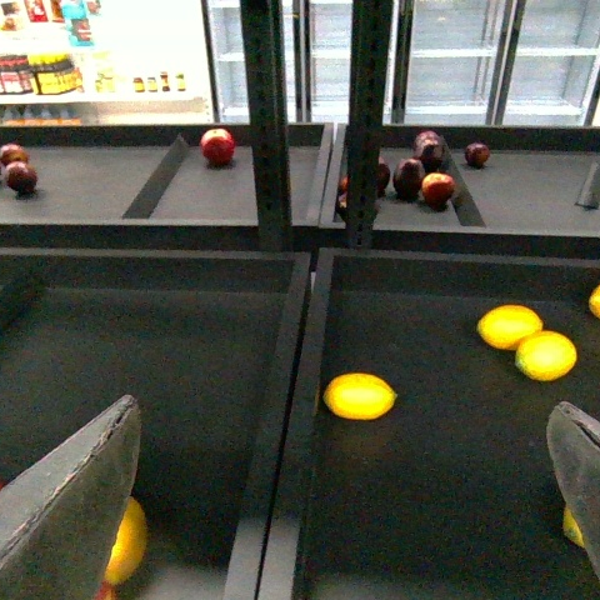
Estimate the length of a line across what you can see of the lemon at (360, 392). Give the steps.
Physical span: about 5.7 cm
Edges: (360, 373), (360, 419)
Span in pixels = 419 - 373 = 46 px
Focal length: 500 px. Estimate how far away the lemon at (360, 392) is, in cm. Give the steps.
Depth = focal length * physical span / span in pixels = 500 * 5.7 / 46 = 62.0 cm
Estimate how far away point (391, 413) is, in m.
0.640
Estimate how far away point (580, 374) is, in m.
0.691
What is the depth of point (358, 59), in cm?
72.2
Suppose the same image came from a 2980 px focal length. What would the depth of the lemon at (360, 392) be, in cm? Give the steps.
Depth = focal length * physical span / span in pixels = 2980 * 5.7 / 46 = 369.3 cm
